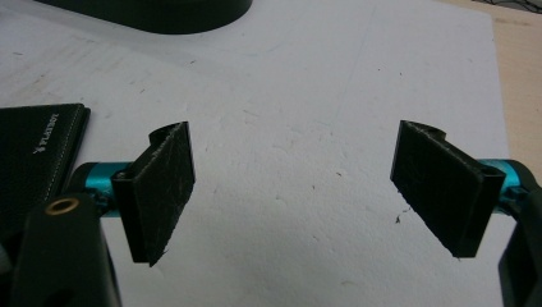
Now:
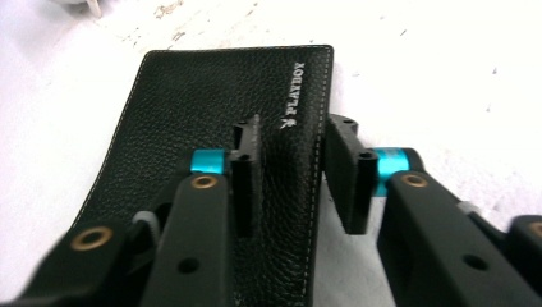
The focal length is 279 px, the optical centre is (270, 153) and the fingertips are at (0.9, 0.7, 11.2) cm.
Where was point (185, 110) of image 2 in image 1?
out of view
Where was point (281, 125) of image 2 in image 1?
[33, 152]
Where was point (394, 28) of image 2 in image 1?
[137, 89]
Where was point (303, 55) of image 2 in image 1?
[60, 109]
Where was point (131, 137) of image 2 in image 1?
out of view
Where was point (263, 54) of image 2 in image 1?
[28, 110]
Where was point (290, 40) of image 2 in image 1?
[66, 98]
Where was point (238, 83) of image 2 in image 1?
[3, 128]
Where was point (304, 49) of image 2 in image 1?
[62, 106]
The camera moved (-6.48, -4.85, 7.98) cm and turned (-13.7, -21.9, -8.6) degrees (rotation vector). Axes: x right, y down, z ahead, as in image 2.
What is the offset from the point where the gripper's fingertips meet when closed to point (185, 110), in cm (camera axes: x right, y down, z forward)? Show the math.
In image 1: out of view, so can't triangulate
Estimated depth ≈ 12.2 cm
Right of the camera = (x - centre x) × depth / focal length = (185 - 270) × 12.2 / 279 = -3.7 cm
Down from the camera = (y - centre y) × depth / focal length = (110 - 153) × 12.2 / 279 = -1.9 cm
Offset = (right, down, depth) - fingertips = (-3.7, -1.9, 12.2) - (0.9, 0.7, 11.2) = (-4.6, -2.6, 1.0) cm
Between the fingers? no
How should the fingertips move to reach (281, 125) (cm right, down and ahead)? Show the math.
In image 1: (33, 152)
Lens distortion: small
With the camera's turn undone = (33, 152) rotated by (13.7, 21.9, 8.6) degrees = (178, 68)
Shift in x = 178 - 281 = -103 px
Pixels from centre = 178 - 270 = -92 px
Depth = (focal length × move right - pixels from centre × move ahead) / shift = (279 × (-6.48) - (-92) × 7.98) / (-103) = (-1807.92 - (-734.16)) / (-103) = -1073.76 / (-103) = 10.4 cm
Right of the camera = (x - centre x) × depth / focal length = (281 - 270) × 10.4 / 279 = 0.4 cm
Down from the camera = (y - centre y) × depth / focal length = (125 - 153) × 10.4 / 279 = -1.0 cm
Offset = (right, down, depth) - fingertips = (0.4, -1.0, 10.4) - (0.9, 0.7, 11.2) = (-0.5, -1.7, -0.8) cm
Between the fingers? no
